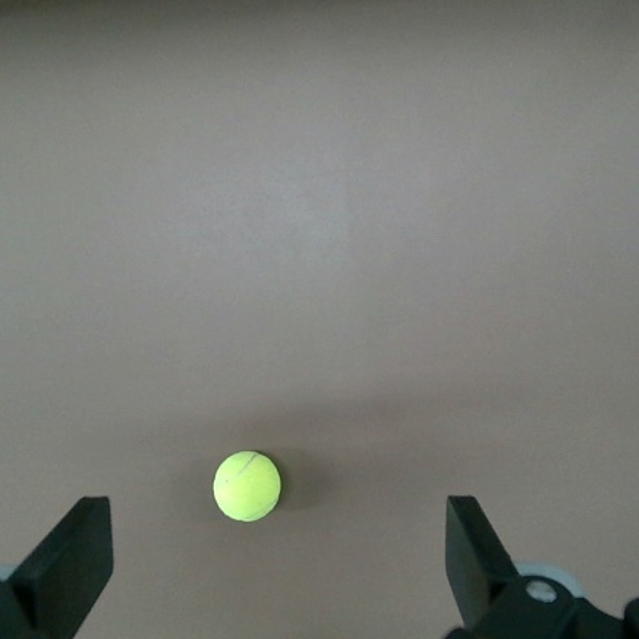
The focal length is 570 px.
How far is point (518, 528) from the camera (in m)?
0.582
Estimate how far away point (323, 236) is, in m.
0.581
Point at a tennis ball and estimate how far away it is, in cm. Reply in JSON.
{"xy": [248, 477], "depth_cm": 55.2}
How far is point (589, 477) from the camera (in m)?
0.581
